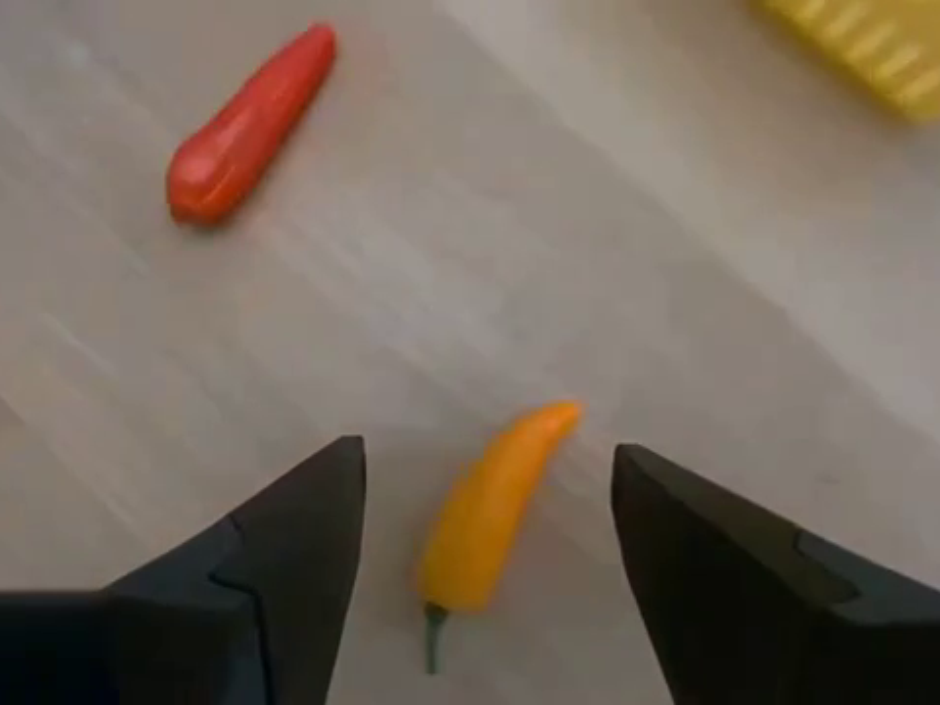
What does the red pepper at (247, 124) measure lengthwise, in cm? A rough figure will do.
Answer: About 5cm
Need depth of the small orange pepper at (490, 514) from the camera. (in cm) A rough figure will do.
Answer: About 13cm
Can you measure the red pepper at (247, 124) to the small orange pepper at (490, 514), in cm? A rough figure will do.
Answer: About 10cm
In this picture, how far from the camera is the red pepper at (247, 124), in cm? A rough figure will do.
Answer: About 14cm
